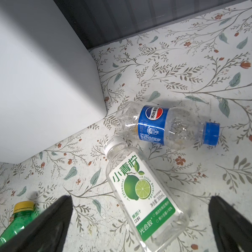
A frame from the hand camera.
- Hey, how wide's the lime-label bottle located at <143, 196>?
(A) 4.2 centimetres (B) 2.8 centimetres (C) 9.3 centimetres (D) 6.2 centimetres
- D
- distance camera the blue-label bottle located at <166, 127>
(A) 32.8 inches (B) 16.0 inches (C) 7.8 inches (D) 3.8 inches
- C
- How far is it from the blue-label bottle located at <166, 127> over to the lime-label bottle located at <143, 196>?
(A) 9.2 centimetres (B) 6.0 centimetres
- A
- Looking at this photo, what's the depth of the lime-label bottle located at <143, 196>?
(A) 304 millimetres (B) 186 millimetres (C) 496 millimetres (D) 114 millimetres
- B
